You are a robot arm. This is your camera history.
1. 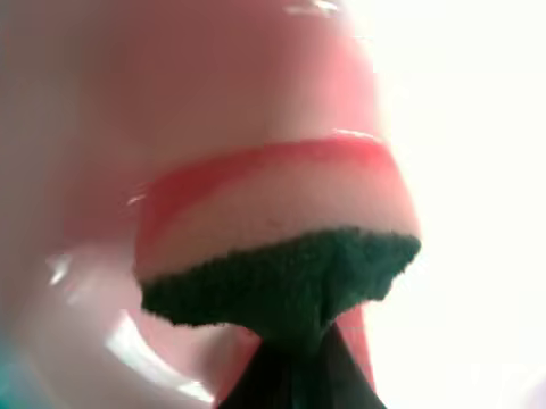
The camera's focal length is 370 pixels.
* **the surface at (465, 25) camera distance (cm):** 7.6
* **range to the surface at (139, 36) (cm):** 7.3
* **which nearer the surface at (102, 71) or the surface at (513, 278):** surface at (102, 71)
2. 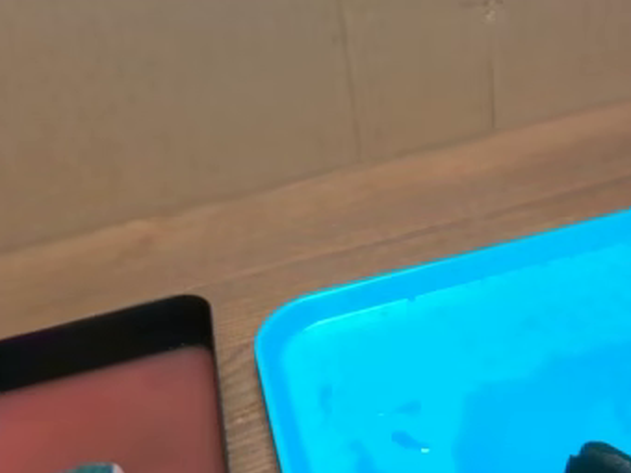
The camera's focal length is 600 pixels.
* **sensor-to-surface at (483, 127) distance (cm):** 65.4
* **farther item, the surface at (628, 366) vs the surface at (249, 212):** surface at (249, 212)
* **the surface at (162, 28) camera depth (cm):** 54.9
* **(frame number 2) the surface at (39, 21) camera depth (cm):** 52.6
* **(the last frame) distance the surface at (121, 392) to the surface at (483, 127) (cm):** 46.5
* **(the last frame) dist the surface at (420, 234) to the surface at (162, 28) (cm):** 29.9
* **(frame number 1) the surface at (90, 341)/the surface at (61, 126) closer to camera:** surface at (61, 126)
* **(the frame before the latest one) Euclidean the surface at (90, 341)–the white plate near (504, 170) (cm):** 12.2
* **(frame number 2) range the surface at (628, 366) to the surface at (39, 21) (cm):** 52.6
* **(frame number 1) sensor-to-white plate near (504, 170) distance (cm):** 9.2
